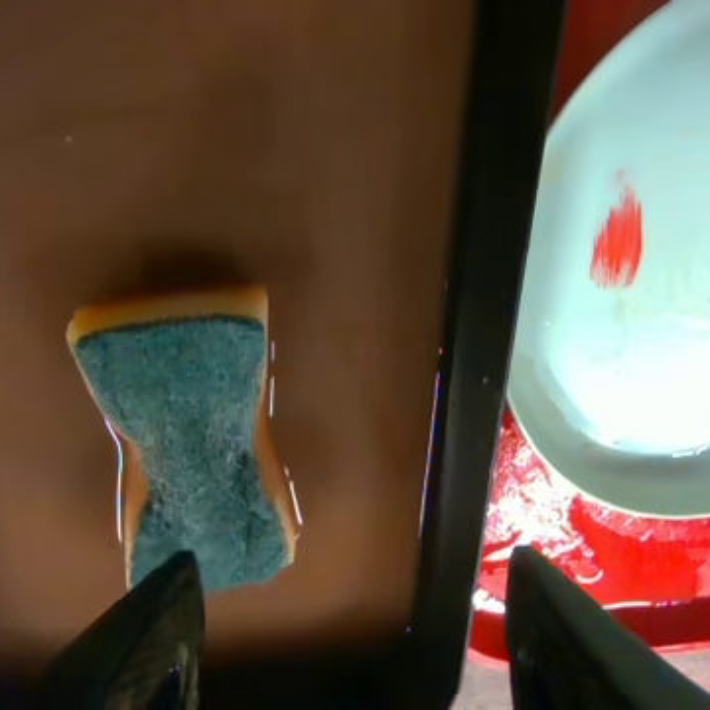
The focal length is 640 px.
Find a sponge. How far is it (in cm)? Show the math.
Pixel: (190, 444)
Endpoints: (164, 296), (205, 593)
Size in pixels = √((205 − 164)² + (593 − 296)²) = 300 px
Real size ≈ 9.0 cm
Distance from the camera = focal length × real size ÷ size in pixels = 640 × 9.0 ÷ 300 = 19.2 cm
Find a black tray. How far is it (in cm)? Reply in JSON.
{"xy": [466, 296], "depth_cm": 20.9}
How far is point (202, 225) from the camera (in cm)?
19.4
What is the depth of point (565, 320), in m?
0.226
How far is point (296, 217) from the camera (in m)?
0.198
